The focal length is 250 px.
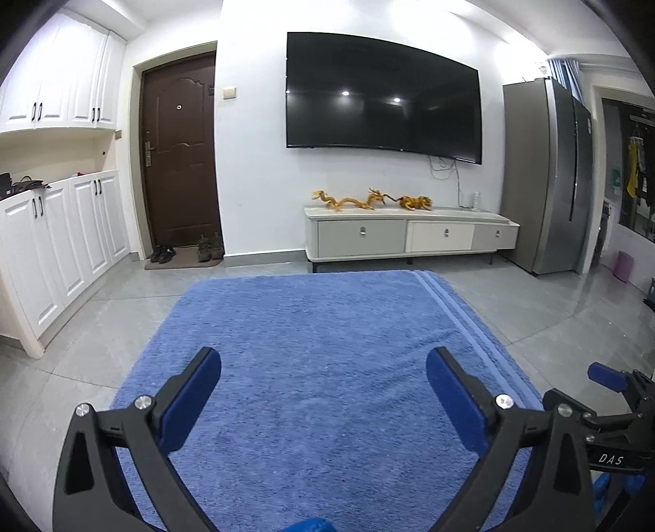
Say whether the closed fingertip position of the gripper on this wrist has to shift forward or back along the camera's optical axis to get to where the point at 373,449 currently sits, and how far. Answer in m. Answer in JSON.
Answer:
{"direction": "forward", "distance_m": 0.079}

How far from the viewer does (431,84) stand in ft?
4.347

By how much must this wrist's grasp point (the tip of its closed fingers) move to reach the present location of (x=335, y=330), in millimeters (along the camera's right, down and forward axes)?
(18, 52, 265)

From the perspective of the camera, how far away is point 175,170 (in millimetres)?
1916

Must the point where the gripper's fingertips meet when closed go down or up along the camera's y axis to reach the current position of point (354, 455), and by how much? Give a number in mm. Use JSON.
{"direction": "down", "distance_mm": 145}

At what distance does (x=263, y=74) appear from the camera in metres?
1.233

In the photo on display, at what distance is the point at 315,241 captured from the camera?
150.8cm

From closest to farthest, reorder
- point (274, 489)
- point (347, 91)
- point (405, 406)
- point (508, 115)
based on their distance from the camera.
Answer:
point (274, 489) < point (405, 406) < point (347, 91) < point (508, 115)

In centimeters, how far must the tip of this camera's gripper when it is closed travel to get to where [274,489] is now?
17.4

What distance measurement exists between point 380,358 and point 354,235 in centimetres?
125.3

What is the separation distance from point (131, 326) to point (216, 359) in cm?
149.2

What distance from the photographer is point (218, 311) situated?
0.441 m

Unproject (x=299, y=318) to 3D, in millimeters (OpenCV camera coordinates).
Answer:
(-43, 73, 424)

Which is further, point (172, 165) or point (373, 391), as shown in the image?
point (172, 165)

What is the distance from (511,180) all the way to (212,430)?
2583 millimetres

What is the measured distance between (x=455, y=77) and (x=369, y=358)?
7.054 ft

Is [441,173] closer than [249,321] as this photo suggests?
No

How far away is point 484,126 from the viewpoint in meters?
1.572

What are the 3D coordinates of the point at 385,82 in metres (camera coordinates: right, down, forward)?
(0.421, -1.323, 1.303)

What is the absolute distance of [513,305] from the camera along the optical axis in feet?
4.128

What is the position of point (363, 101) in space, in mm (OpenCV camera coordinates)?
(262, -1149, 1356)

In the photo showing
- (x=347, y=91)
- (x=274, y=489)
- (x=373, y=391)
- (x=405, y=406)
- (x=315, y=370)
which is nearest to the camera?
(x=274, y=489)

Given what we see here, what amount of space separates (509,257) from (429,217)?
1112 mm

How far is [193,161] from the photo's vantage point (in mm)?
1918

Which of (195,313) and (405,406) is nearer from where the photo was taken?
(405,406)

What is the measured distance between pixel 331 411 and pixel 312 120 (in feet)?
5.239

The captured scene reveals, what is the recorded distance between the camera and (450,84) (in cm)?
132.7
